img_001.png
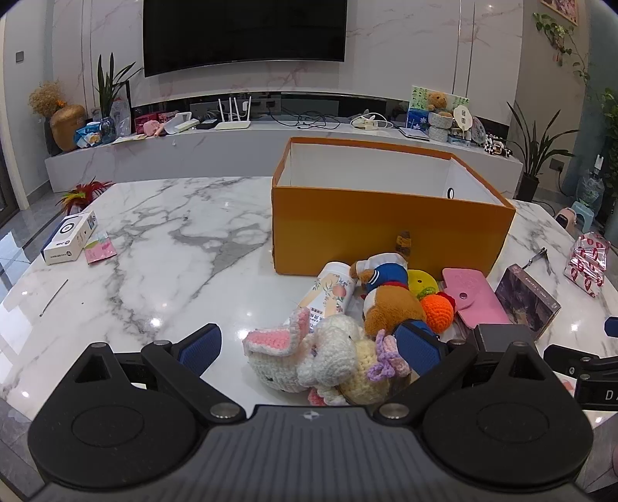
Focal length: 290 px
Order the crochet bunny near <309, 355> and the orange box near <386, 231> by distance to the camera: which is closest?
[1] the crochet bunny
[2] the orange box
1
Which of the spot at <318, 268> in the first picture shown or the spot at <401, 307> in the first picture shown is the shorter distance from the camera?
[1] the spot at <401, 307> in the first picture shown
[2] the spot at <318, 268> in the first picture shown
1
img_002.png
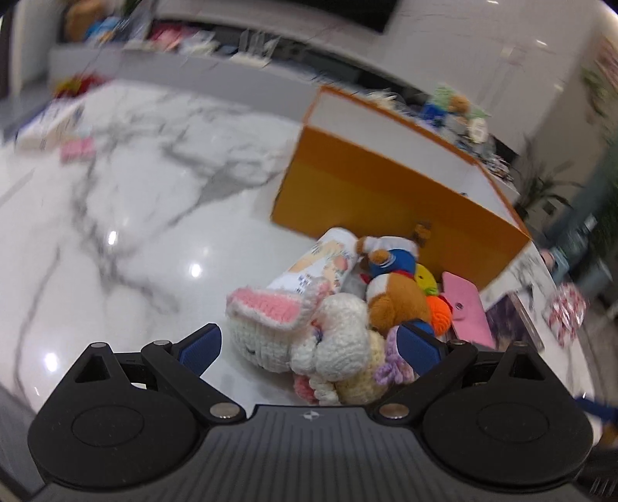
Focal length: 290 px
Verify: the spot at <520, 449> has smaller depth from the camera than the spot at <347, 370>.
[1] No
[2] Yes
2
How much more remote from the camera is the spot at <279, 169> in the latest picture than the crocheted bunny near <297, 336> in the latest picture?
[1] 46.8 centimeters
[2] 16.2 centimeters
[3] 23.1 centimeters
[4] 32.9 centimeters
3
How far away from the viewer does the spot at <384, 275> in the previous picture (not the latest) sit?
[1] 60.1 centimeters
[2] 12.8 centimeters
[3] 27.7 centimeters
3
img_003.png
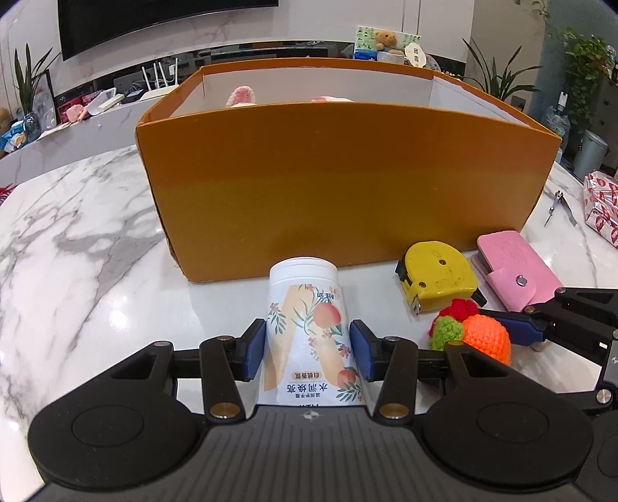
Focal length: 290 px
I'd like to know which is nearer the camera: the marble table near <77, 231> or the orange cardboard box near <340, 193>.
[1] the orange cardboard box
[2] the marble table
1
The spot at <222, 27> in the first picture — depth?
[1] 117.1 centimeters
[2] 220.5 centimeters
1
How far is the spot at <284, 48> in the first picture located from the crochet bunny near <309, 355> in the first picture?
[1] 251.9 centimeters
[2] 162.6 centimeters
2
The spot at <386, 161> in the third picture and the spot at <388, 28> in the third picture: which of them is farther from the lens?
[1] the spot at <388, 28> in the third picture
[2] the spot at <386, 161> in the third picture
1
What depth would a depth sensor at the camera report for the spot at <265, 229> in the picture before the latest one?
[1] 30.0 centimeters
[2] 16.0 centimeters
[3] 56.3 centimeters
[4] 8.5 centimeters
1
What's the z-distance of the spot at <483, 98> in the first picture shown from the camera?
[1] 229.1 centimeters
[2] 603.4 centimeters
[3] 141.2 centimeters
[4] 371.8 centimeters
3
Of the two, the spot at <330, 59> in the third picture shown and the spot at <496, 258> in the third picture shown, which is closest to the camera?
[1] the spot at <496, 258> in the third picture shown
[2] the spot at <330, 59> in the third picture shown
1
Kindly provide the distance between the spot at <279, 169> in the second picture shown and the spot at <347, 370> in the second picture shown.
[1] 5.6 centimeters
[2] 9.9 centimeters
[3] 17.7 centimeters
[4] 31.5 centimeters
4
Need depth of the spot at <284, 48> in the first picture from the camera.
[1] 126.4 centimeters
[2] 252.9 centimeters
1
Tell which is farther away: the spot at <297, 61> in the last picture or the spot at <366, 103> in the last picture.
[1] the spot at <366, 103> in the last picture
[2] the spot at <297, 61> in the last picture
2
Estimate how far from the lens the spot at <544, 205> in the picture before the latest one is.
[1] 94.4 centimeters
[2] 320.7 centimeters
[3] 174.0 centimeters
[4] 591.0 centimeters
3
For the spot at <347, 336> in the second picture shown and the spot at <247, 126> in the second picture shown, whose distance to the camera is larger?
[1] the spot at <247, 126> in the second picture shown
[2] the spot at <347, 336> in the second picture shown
1
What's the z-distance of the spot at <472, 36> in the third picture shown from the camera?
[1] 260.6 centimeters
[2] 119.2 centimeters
2
